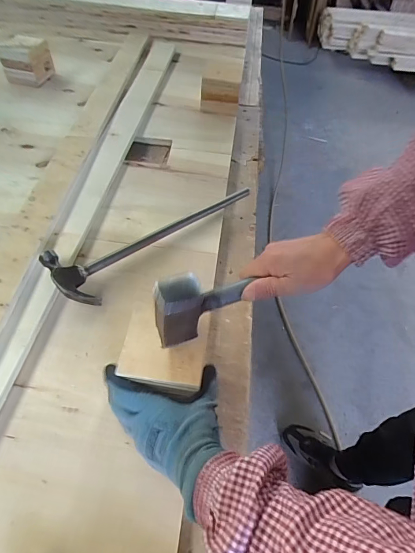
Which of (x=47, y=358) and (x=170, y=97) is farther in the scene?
(x=170, y=97)

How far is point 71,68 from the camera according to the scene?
91.0cm

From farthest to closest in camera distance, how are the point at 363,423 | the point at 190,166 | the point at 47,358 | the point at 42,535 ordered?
the point at 363,423 > the point at 190,166 > the point at 47,358 > the point at 42,535

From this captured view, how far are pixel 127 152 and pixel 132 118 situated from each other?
0.341ft

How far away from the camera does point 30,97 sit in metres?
0.837

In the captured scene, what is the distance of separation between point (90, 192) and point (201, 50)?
0.720 m

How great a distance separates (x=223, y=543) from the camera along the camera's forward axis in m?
0.232

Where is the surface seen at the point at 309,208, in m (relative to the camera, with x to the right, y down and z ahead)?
(0.493, -0.331, 1.687)

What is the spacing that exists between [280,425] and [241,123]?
0.843 meters

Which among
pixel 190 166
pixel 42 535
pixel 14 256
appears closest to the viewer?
pixel 42 535

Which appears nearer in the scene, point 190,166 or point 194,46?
point 190,166

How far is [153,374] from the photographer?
1.190 feet

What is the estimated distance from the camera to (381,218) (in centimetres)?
31.6

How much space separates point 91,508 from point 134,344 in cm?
16.8

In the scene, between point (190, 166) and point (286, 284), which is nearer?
point (286, 284)

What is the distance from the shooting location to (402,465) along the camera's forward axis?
2.422 feet

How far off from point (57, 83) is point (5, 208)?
46.4 cm

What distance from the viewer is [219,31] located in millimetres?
1055

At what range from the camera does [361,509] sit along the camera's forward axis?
0.749 feet

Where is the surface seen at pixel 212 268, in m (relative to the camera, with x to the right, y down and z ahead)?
(0.007, -0.012, 0.560)

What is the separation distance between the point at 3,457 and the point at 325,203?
165.2cm

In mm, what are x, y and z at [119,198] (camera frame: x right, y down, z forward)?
(-160, -142, 633)

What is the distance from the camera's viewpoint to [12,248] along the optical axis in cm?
50.8
